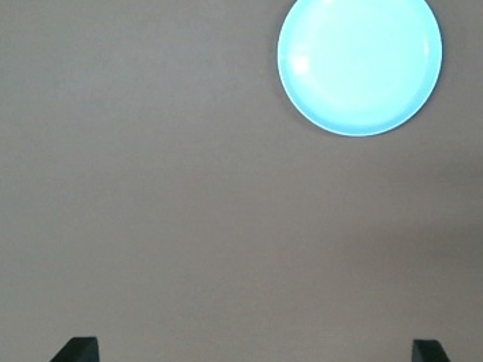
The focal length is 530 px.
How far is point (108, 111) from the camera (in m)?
0.66
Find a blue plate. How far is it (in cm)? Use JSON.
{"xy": [359, 40], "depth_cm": 60.9}
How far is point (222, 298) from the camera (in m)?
0.67
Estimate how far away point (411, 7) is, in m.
0.59
